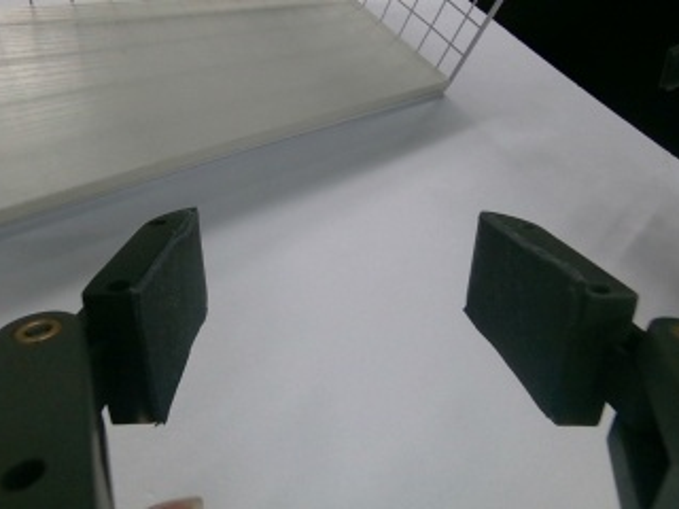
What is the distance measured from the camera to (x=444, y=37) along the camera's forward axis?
509 millimetres

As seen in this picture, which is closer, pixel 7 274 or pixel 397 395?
pixel 7 274

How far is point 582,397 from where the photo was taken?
84 millimetres

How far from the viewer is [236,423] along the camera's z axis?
7.47 inches

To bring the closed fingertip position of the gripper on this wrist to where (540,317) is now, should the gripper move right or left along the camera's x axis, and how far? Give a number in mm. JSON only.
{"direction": "right", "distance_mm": 40}

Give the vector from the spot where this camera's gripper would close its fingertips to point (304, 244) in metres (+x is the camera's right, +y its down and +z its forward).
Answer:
(-0.018, -0.001, 0.156)

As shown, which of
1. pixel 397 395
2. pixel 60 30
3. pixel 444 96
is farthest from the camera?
pixel 444 96

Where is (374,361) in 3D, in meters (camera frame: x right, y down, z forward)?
(0.017, 0.054, 0.234)

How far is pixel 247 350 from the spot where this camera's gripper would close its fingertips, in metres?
0.121

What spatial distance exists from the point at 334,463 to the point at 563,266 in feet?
0.483

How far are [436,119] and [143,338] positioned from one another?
36.7 cm

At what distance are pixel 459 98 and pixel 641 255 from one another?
0.204m

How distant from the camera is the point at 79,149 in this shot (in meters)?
0.225

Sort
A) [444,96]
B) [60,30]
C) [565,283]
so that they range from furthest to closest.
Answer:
1. [444,96]
2. [60,30]
3. [565,283]

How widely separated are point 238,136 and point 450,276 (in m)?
0.156

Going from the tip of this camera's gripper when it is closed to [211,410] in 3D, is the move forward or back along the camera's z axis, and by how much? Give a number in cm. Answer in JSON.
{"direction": "forward", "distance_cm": 8.1}

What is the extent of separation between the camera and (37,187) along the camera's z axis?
20.4 cm

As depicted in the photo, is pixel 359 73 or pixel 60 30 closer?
pixel 60 30

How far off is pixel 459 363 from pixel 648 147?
0.419 meters

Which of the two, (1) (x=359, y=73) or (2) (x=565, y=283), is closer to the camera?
(2) (x=565, y=283)

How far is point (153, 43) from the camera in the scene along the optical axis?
29.8cm

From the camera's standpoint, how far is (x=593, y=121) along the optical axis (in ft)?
1.680

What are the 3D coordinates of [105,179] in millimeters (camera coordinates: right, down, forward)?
(-117, -38, 221)

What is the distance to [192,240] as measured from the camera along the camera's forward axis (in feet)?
0.325

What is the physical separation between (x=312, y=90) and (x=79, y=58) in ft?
0.499

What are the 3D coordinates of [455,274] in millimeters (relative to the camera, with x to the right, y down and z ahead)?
(72, 13, 293)

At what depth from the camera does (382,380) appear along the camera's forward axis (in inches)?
9.03
